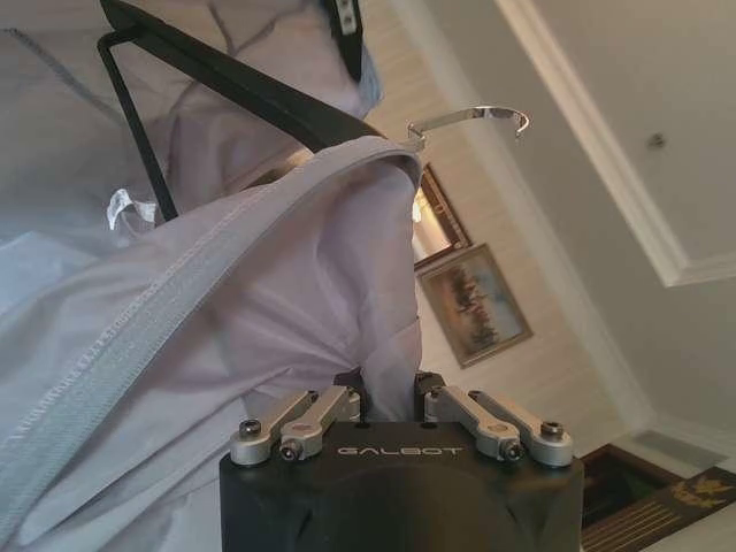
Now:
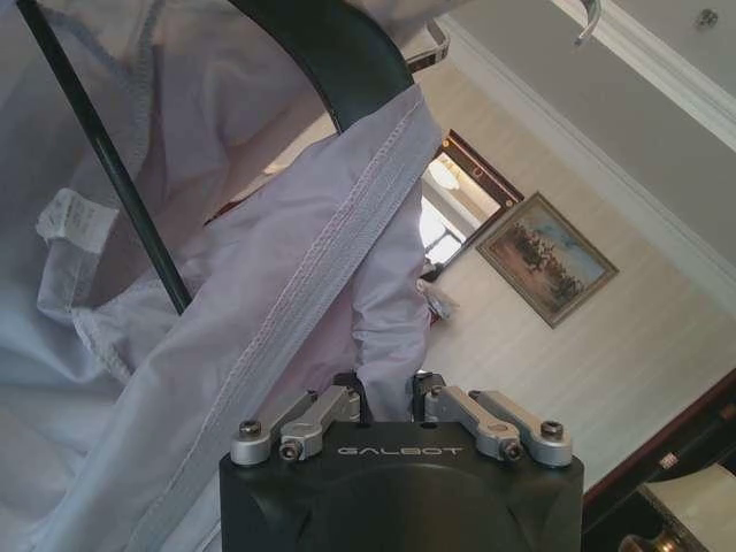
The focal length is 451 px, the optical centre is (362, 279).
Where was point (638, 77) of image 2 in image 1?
[594, 171]
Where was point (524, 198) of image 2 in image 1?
[472, 245]
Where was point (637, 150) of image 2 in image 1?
[578, 233]
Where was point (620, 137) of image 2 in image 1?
[567, 218]
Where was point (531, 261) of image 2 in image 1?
[462, 303]
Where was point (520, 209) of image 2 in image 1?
[465, 254]
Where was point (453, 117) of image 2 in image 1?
[433, 153]
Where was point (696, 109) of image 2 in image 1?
[630, 213]
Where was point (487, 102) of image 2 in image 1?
[466, 150]
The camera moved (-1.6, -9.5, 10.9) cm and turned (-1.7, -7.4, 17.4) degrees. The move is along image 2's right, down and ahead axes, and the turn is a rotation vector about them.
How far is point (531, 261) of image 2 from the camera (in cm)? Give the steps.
Same point in image 1: (462, 303)
Lens distortion: small
Without the rotation = (462, 303) rotated by (1.7, 7.4, -17.4) degrees = (525, 249)
Parallax in y = 249 - 261 = -12 px
Pixels from centre = 249 - 279 = -30 px
Depth = (focal length * move down - pixels from centre * move ahead) / parallax = (451 * (-9.5) - (-30) * 10.9) / (-12) = (-4284.5 - (-327)) / (-12) = -3957.5 / (-12) = 329.8 cm
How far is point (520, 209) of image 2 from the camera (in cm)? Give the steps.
Same point in image 1: (465, 254)
Lens distortion: small
Without the rotation = (465, 254) rotated by (1.7, 7.4, -17.4) degrees = (513, 200)
Parallax in y = 200 - 209 = -9 px, too small to triangulate
Depth: about 336.1 cm
